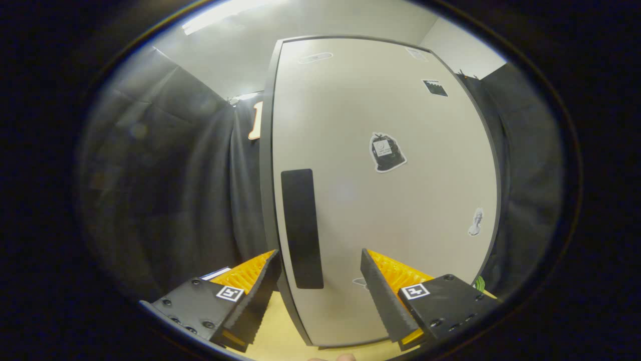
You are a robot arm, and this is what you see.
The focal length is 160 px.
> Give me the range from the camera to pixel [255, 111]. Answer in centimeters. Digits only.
102.6
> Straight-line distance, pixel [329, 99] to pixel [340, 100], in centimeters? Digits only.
1.7
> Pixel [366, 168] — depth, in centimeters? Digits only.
21.3
